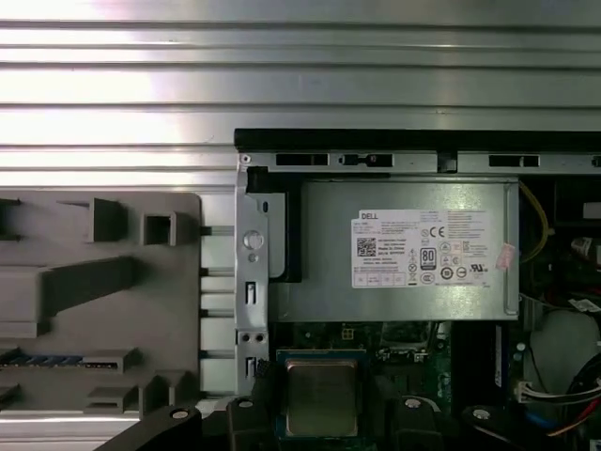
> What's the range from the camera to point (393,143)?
190 millimetres
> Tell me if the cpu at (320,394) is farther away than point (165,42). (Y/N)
N
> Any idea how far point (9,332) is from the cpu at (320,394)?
334 millimetres
